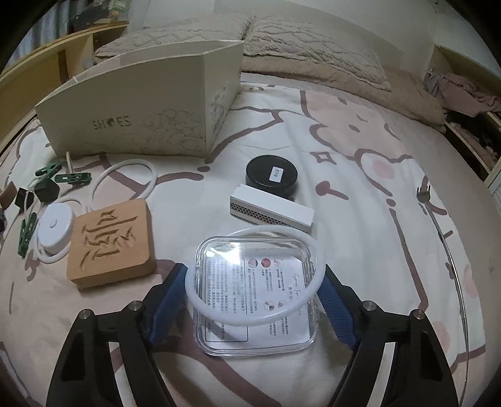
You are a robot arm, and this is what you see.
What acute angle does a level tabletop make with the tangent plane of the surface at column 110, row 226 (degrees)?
6

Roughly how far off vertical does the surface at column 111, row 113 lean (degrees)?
3

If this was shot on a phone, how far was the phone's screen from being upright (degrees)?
49

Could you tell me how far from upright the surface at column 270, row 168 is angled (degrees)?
87

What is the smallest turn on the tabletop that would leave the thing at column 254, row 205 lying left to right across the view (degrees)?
23

